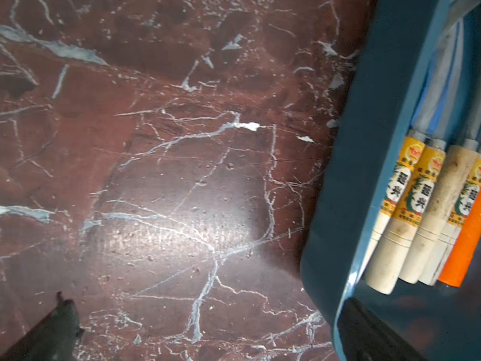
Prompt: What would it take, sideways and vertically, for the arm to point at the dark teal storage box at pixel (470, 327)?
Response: Go 0.258 m right and 0.170 m down.

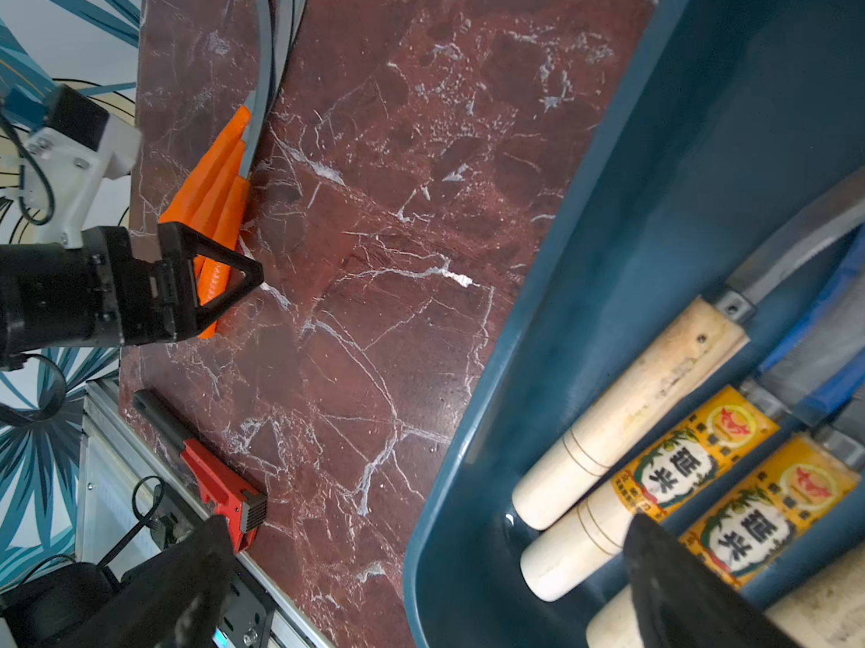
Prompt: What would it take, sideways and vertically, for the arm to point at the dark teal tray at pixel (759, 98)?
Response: Go 0.130 m right and 0.089 m up.

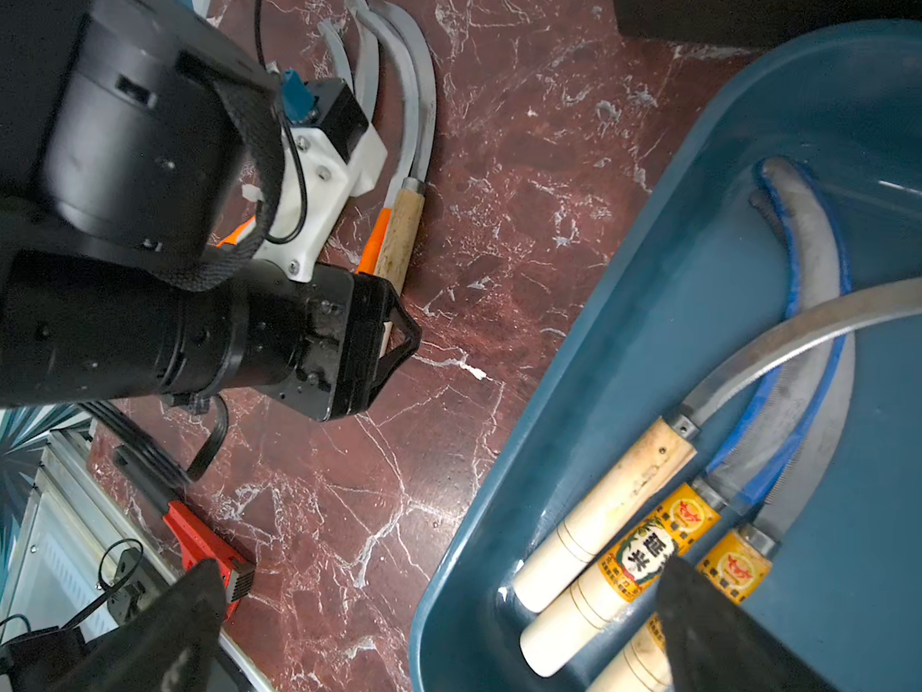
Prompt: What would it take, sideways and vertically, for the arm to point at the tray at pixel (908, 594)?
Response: Go 0.211 m right and 0.097 m down.

